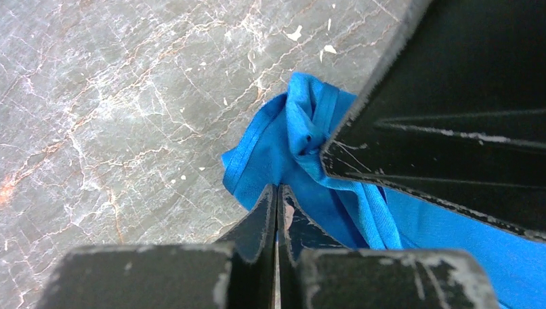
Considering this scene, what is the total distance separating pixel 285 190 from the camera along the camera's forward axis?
0.137 metres

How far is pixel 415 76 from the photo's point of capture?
0.253 ft

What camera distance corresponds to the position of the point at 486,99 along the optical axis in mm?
69

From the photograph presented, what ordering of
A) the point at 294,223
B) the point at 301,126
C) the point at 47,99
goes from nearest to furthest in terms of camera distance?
the point at 294,223 < the point at 301,126 < the point at 47,99

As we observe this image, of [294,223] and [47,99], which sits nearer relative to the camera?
[294,223]

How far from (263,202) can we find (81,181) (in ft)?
0.503

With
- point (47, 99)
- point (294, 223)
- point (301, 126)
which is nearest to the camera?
point (294, 223)

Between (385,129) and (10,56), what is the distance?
0.282 meters

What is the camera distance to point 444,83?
7.4 cm

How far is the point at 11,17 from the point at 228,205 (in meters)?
0.232

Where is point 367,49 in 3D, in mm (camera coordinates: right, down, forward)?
(59, -66, 181)

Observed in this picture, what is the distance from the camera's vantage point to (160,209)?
7.47 inches

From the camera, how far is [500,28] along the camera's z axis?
0.194 feet

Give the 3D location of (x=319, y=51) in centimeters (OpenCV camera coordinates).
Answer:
(3.0, -6.6, 18.7)

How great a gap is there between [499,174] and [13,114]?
29.4 cm

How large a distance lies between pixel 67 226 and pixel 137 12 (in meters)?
0.158

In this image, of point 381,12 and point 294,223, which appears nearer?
point 294,223

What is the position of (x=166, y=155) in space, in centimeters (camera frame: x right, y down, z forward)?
(-7.0, 0.1, 19.5)

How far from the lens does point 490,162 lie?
74 mm

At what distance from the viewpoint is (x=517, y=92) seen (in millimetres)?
64

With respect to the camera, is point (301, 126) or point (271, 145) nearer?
point (301, 126)

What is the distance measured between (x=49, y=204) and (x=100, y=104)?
7.8cm

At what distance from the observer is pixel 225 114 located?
0.629 feet
